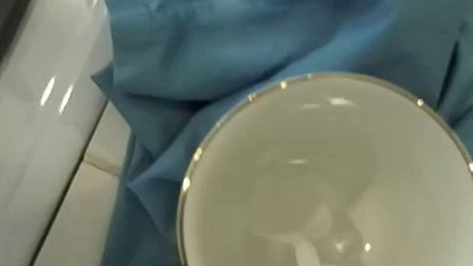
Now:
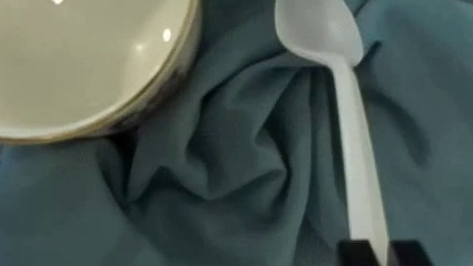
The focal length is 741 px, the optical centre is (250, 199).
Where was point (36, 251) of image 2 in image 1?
out of view
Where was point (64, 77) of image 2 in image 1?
out of view
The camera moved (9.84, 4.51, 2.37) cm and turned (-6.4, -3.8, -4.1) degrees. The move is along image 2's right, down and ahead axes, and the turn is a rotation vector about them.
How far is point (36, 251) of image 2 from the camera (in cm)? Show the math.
Same point in image 1: out of view, so can't triangulate
Estimated depth ~ 24.7 cm
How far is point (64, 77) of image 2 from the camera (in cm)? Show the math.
Same point in image 1: out of view, so can't triangulate
Estimated depth ~ 19.8 cm
